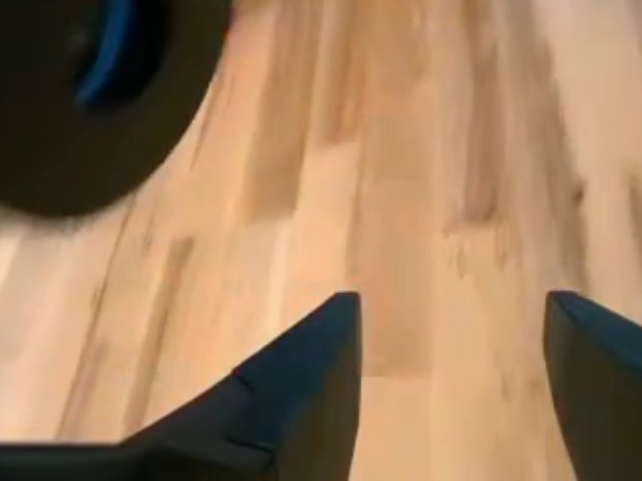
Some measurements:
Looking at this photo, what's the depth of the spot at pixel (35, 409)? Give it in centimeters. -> ~40.3 centimeters
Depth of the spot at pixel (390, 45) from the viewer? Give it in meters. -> ~0.461 meters
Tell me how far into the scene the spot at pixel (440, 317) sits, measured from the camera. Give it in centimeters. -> ~33.2 centimeters
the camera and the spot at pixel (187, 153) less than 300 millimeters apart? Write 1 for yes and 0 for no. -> 0
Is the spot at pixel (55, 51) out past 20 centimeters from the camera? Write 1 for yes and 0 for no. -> 0
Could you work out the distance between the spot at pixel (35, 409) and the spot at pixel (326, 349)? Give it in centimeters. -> ~37.1 centimeters
